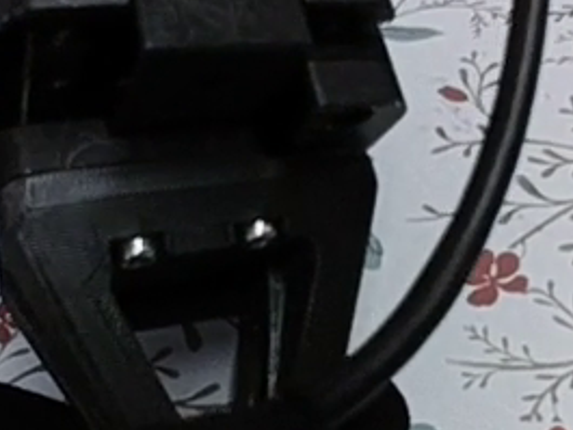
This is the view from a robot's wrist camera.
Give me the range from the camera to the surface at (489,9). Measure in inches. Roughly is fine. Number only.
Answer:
11
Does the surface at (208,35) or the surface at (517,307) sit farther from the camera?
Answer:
surface at (517,307)
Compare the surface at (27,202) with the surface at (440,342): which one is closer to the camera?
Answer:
surface at (27,202)
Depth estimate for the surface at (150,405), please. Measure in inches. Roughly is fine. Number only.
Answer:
4
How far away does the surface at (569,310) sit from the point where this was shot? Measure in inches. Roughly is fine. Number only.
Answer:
7
